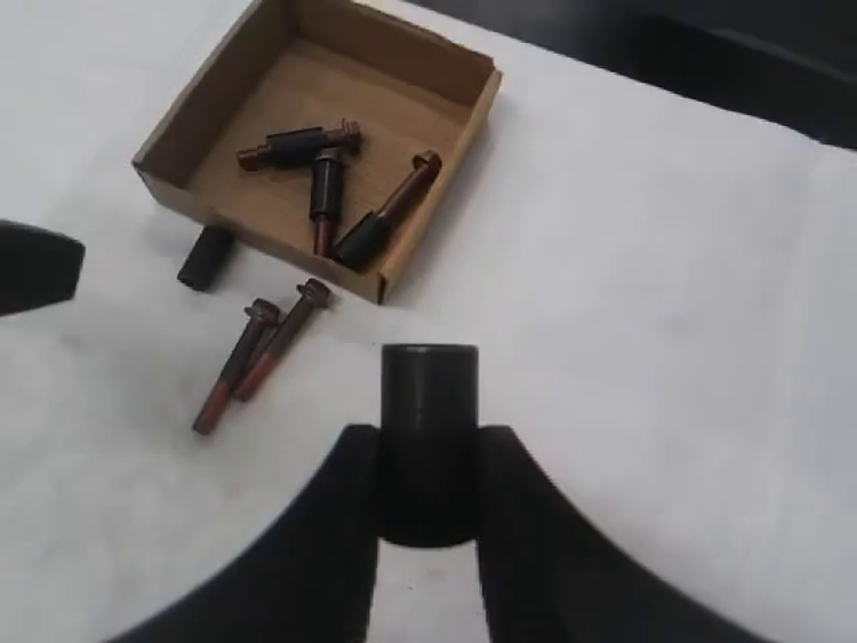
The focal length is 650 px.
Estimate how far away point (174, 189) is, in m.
0.35
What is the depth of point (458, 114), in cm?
42.2
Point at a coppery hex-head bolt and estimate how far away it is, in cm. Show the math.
Location: (314, 291)
Edges: (235, 390), (322, 284)
Span in pixels = √((322 - 235)² + (390 - 284)²) = 137 px
True span ≈ 7.2 cm
Depth = focal length × true span / span in pixels = 650 × 7.2 / 137 = 34.2 cm
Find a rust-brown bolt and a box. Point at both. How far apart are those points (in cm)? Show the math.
Rust-brown bolt: at (284, 150), depth ≈ 39.0 cm
Box: at (301, 63), depth ≈ 43.1 cm
Offset across the image ≈ 6.5 cm
Depth offset = 43.1 - 39.0 = 4.1 cm
Total distance = √(offset across the image² + depth offset²) = √(6.5² + 4.1²) = 7.7 cm
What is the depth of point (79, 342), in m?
0.35
